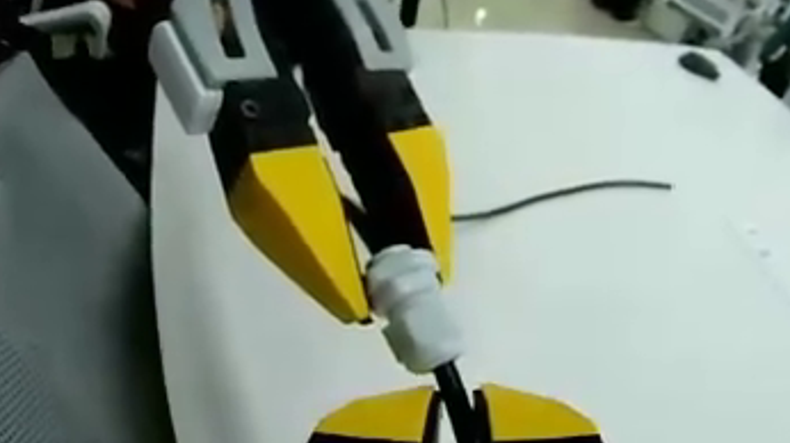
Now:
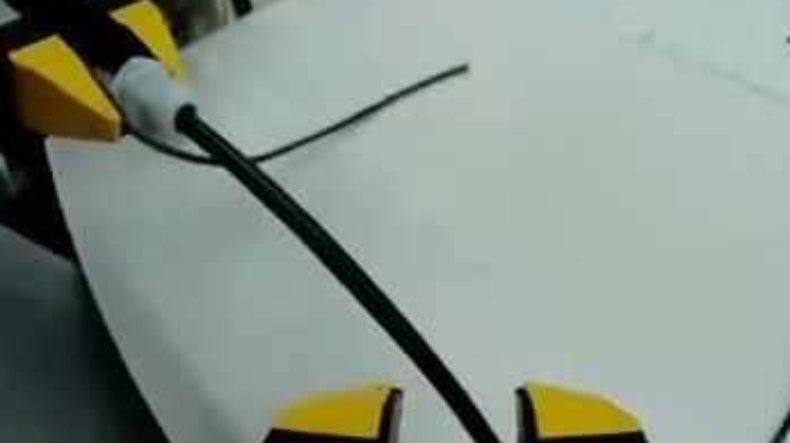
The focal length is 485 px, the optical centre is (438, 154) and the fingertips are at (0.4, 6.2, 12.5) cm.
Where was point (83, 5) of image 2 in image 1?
[355, 88]
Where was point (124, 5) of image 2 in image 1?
[407, 125]
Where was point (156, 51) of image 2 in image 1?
[430, 228]
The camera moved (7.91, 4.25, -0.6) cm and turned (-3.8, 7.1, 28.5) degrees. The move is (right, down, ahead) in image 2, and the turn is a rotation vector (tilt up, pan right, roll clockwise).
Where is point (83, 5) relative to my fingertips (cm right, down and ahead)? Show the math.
Same point in image 1: (355, 88)
Lens distortion: too large to triangulate
Estimated depth: about 13.9 cm
Right of the camera: about -13.3 cm
Down from the camera: about -5.6 cm
Offset = (right, down, depth) - fingertips = (-13.3, -5.6, 13.9) - (0.4, 6.2, 12.5) = (-13.7, -11.8, 1.4) cm
Is that point where the fingertips would close? no
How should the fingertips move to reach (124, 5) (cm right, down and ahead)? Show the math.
Same point in image 1: (407, 125)
Lens distortion: too large to triangulate
Estimated depth: about 14.7 cm
Right of the camera: about -11.7 cm
Down from the camera: about -5.6 cm
Offset = (right, down, depth) - fingertips = (-11.7, -5.6, 14.7) - (0.4, 6.2, 12.5) = (-12.1, -11.8, 2.2) cm
Is that point where the fingertips would close? no
